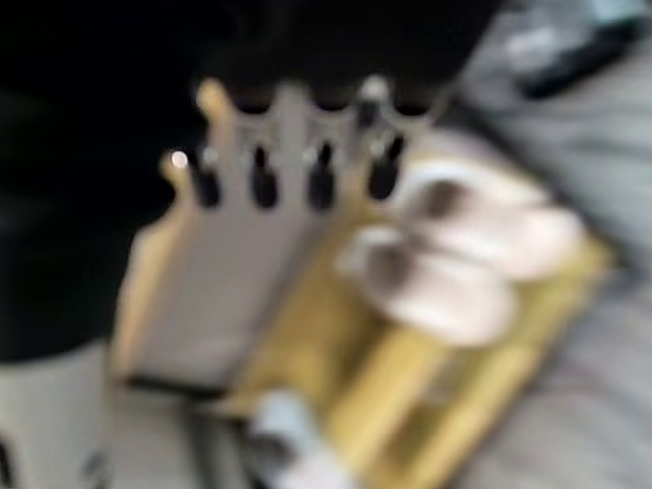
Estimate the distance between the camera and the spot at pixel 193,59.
~2.5 inches.

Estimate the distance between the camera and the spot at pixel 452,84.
~3.6 inches.

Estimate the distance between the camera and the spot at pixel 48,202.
~2.6 inches.

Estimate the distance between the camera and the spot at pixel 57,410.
~3.9 inches.

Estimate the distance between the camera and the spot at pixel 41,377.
~3.6 inches.

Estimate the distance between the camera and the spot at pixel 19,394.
~3.6 inches.

